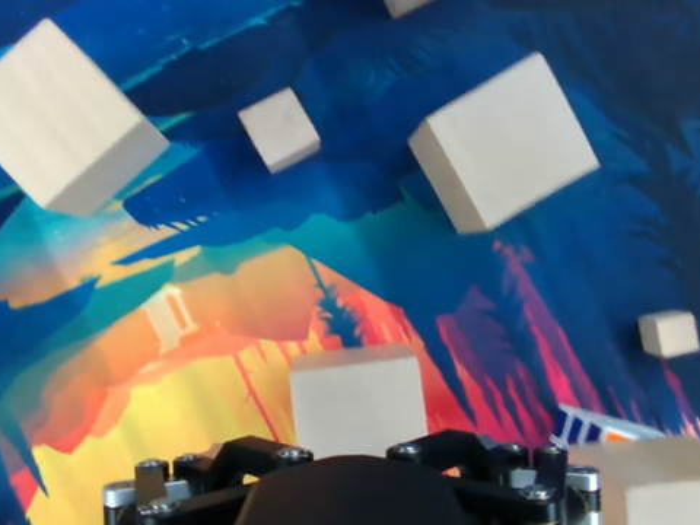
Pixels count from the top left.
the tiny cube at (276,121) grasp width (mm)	29
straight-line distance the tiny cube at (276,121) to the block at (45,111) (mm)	102
